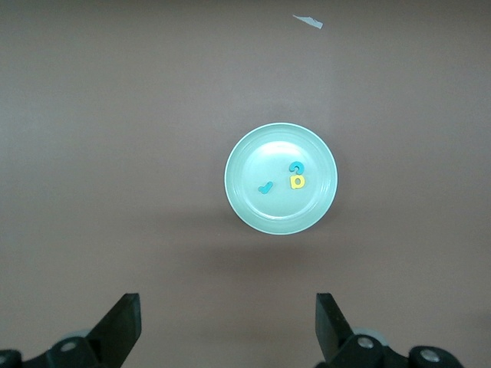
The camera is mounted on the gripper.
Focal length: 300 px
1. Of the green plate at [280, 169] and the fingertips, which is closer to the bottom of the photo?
The fingertips.
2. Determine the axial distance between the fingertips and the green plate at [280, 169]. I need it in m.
0.381 m.
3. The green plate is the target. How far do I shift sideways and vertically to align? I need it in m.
Right 0.068 m and up 0.062 m.
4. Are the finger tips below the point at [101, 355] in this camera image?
No.
